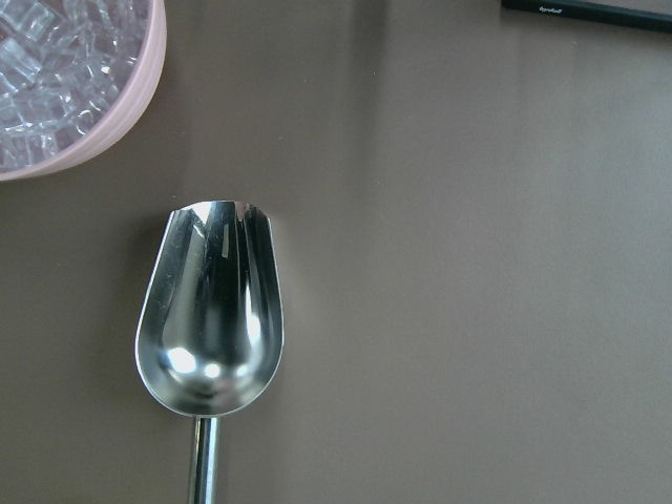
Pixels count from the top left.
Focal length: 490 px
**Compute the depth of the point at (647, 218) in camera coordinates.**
359 mm

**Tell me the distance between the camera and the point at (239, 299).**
339 mm

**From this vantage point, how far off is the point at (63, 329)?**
361 mm

